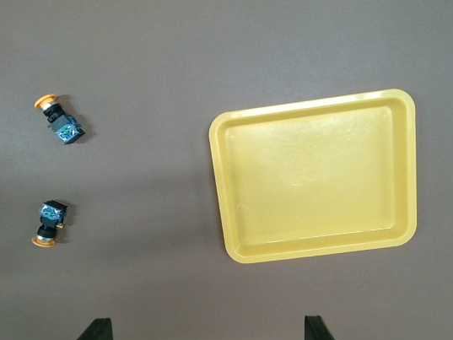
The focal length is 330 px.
What side-to-side motion aligns the claw with the yellow tray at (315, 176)? Measure in inches. No need to be exact. Answer: Right 6 in.
Self-check: in my camera frame, up or down to aim at the yellow tray? Answer: Up.
Please tell me the depth of the yellow tray as seen from the camera. Measure in inches. No need to be exact. Answer: 22 in.
